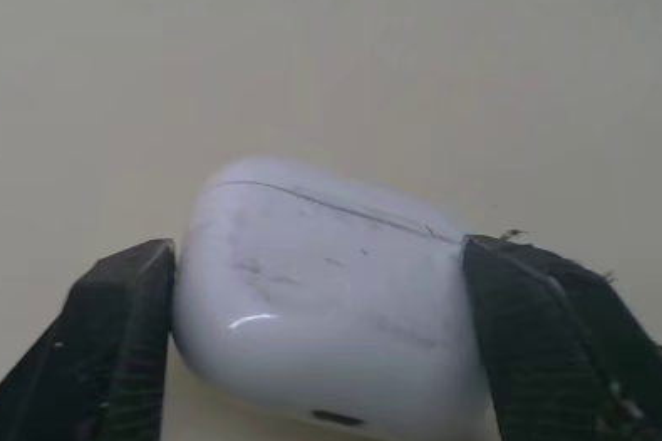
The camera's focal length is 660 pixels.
**Question:** How wide is the closed earbud case where the fingers would close on it (mm)? Roughly is fine. Reply in plain English.
**Answer:** I'd say 43 millimetres.

**Question:** How far does the camera sit from the closed earbud case (mm)? Roughly is fine. Reply in plain English.
**Answer:** Somewhere near 91 millimetres.

